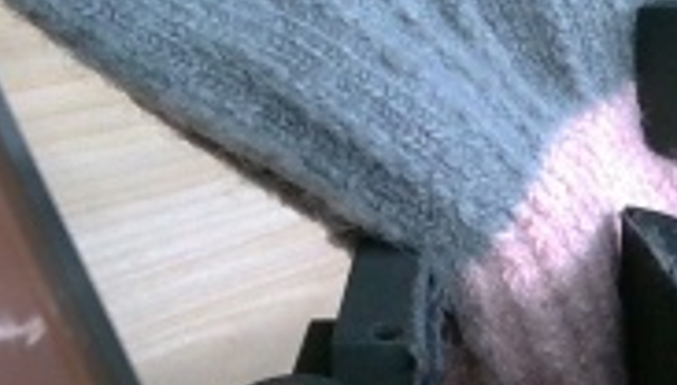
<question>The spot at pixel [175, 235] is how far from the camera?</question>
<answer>around 29.2 centimeters</answer>
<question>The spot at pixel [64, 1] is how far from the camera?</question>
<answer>around 10.9 centimeters</answer>
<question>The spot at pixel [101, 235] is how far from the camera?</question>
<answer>around 27.9 centimeters</answer>
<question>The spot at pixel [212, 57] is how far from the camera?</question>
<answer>around 10.9 centimeters</answer>
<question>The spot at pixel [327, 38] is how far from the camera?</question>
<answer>around 11.0 centimeters</answer>
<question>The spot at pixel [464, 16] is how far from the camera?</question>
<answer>around 11.8 centimeters</answer>
